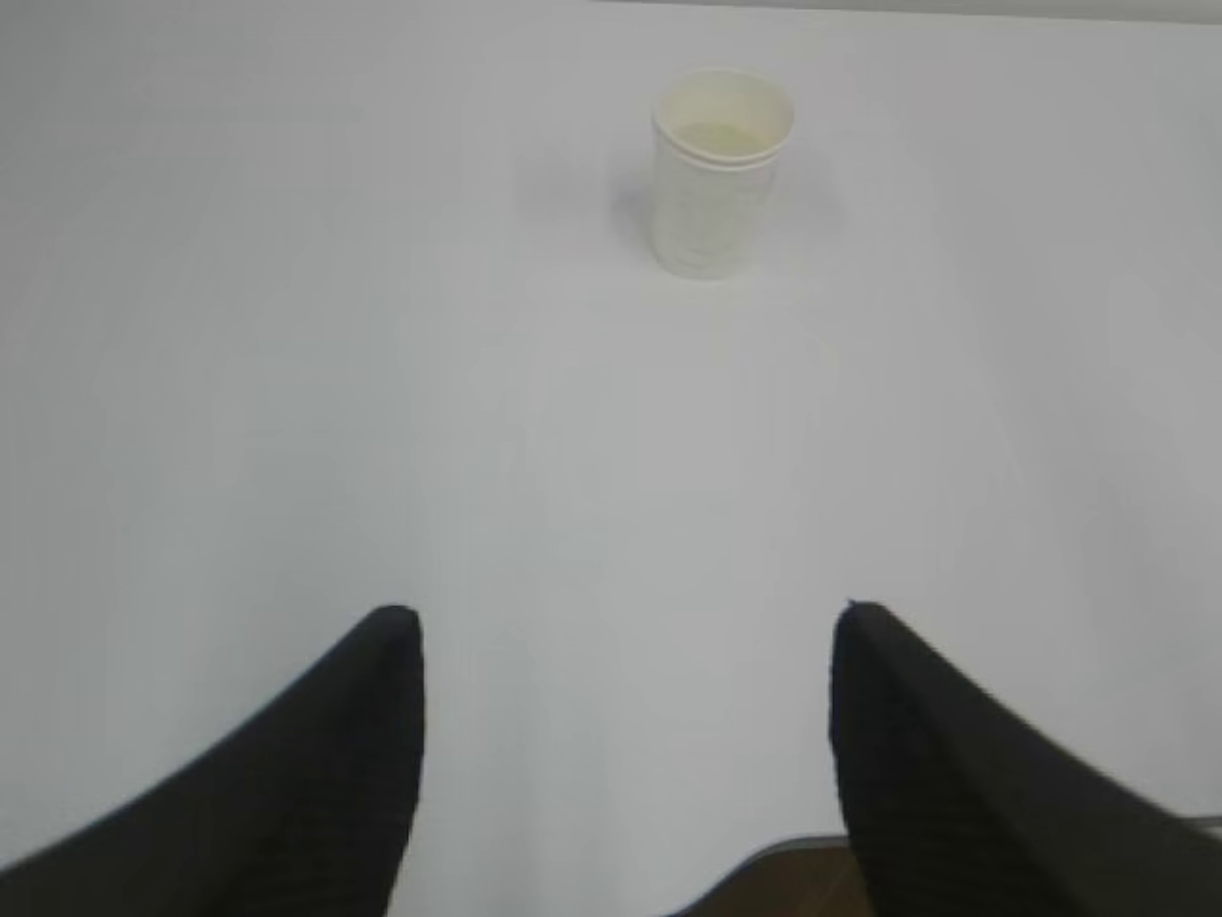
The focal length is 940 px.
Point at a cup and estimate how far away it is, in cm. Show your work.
Pixel: (722, 123)
Opposite edges: (673, 273), (738, 71)
Apparent size = √((738 − 673)² + (273 − 71)²) = 212 px
Actual size ≈ 10.5 cm
Distance = focal length × actual size / apparent size = 940 × 10.5 / 212 = 46.6 cm
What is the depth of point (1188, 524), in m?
0.427
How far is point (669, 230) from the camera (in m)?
0.493
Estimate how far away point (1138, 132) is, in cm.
61.2
